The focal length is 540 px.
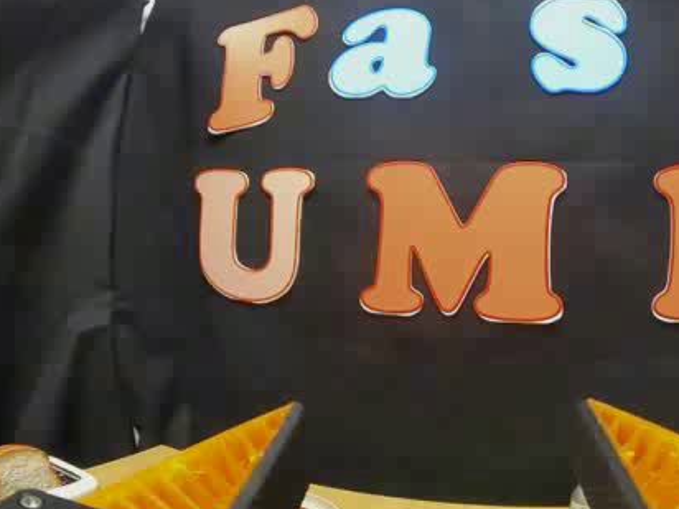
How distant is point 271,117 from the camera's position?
124.1 cm

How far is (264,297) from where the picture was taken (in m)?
1.163

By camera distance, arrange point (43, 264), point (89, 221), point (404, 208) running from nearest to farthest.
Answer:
1. point (404, 208)
2. point (43, 264)
3. point (89, 221)

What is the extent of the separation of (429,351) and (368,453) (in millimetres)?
278

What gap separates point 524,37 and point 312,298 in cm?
78.3

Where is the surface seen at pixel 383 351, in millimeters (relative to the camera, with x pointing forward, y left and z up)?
(1027, -78, -216)

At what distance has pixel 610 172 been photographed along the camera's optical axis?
35.24 inches

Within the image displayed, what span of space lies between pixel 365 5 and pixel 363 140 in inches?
17.20

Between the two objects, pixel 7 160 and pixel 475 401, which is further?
pixel 7 160

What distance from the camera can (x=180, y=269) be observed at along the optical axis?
51.02 inches

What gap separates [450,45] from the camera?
3.555 ft

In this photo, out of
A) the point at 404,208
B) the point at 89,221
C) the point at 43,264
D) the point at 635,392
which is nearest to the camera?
the point at 635,392

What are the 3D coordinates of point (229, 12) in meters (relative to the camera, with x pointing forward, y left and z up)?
(1.396, 0.348, 0.775)

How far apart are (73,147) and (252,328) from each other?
0.735 meters

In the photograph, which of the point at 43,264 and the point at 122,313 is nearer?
the point at 43,264

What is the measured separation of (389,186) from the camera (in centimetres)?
105.6

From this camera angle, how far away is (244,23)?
1.351 meters

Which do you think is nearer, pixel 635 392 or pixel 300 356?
pixel 635 392

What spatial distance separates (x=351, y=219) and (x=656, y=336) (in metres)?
0.638

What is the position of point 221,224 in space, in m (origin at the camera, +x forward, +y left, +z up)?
(1.240, 0.276, 0.073)

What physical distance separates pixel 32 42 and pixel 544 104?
1.298 metres

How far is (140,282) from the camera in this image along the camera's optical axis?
4.425ft

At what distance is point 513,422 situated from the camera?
35.46 inches
